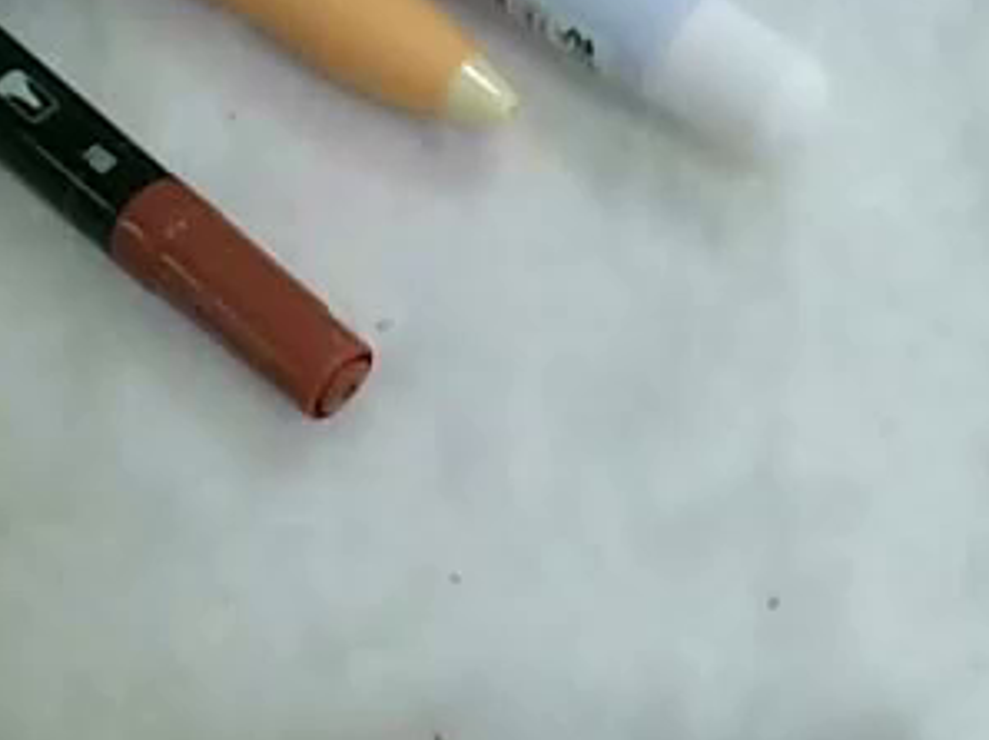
Where should a highlight box go to cover the brown cap near 247,296, right or left?

left

A person stands across from the camera looking straight at it. To that person, is the white cap near 735,77 on the right or left side of the brown cap near 247,296?

left

If y coordinates were measured upward from the bottom edge of the photo, which of the brown cap near 247,296 or the white cap near 735,77 would have the smaller y?

the brown cap

Counting pixel columns from the left edge, does the white cap near 735,77 come before the middle column?

no

